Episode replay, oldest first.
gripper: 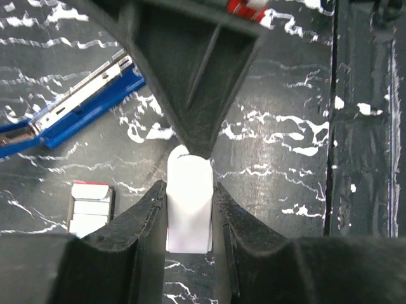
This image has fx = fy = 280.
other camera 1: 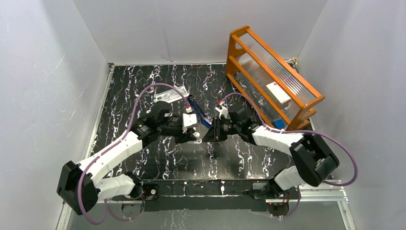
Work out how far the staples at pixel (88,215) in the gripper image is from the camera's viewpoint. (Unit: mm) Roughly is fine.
~268 millimeters
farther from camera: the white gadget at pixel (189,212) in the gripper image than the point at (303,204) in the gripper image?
No
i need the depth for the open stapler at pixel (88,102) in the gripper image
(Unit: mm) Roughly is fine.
~273 millimeters
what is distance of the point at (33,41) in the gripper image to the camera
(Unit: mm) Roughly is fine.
~304 millimeters
